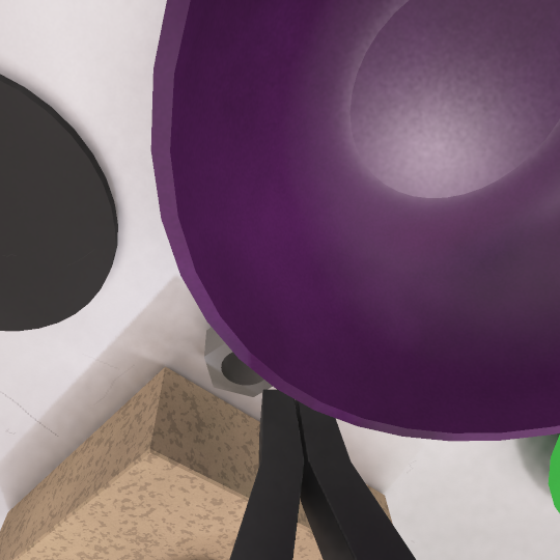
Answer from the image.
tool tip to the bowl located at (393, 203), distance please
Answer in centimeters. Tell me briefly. approx 7.2 centimetres
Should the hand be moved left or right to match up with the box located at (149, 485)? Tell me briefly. left
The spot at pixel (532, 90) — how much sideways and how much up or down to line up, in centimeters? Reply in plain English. 5.3 centimetres to the right and 9.6 centimetres up, then it's aligned.
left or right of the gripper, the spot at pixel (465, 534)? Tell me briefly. For the spot at pixel (465, 534), it's right.
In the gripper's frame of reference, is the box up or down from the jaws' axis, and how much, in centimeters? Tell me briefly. You need 2.4 centimetres down.
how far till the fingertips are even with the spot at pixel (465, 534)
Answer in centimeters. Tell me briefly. Approx. 3.1 centimetres.
